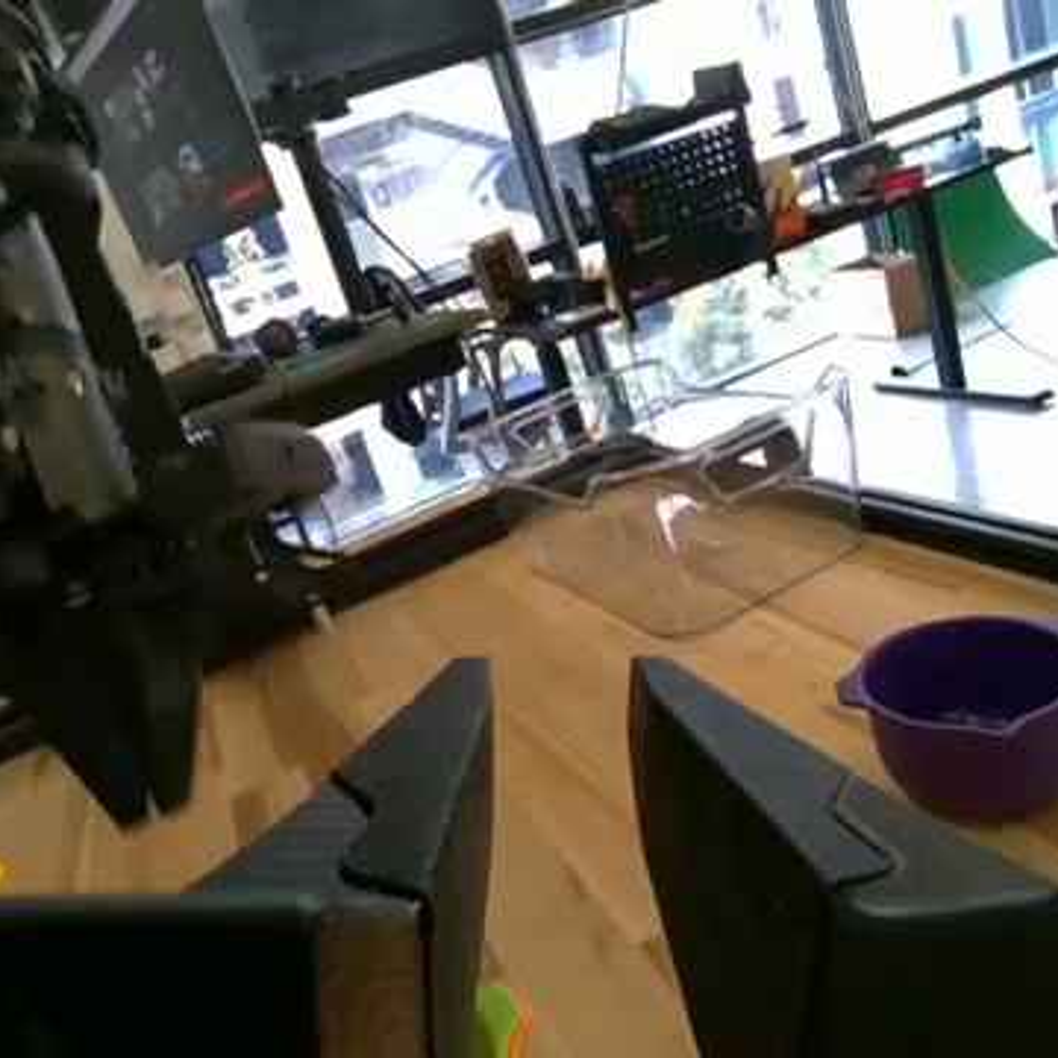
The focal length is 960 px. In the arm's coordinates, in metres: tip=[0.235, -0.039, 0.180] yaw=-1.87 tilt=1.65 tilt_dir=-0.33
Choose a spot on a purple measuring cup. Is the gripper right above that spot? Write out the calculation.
Purple measuring cup: at (974, 686)
Spot straight below the gripper: below the picture
Offset right in the picture ≈ 0.135 m
Offset up in the picture ≈ 0.235 m
Picture right, in the arm's axes = (cos(yaw), sin(yaw)) = (cos(-1.87), sin(-1.87)) = (-0.295, -0.956)
Picture up, in the arm's axes = (-sin(yaw), cos(yaw)) = (0.956, -0.295)
Move = offset right × picture right + offset up × picture up = 0.135 × (-0.295, -0.956) + 0.235 × (0.956, -0.295) = (0.185, -0.198) m
Target = tip + move = (0.235, -0.039) + (0.185, -0.198) = (0.420, -0.237) m
Length of the move = √(0.185² + (-0.198)²) = 0.271 m
Lined up (within 0.02 m)? 0.271 ≥ 0.02, so no
